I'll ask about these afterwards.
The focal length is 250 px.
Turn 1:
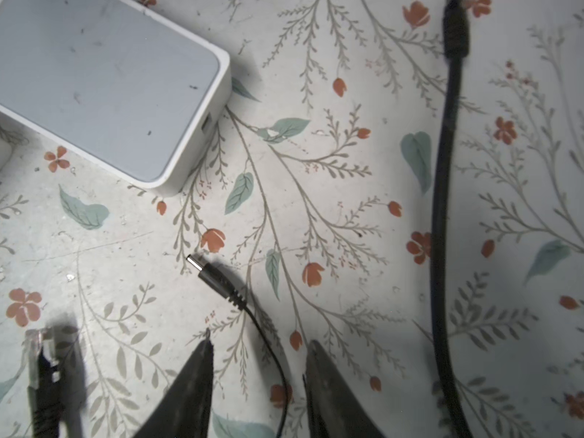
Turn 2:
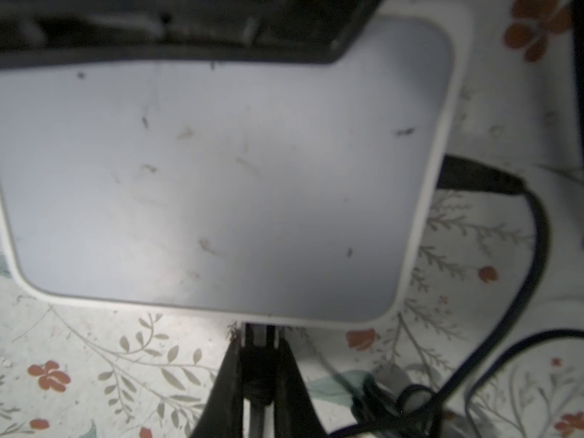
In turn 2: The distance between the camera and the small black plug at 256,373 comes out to 0.079 m.
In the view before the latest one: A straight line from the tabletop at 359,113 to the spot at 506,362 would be 0.143 m long.
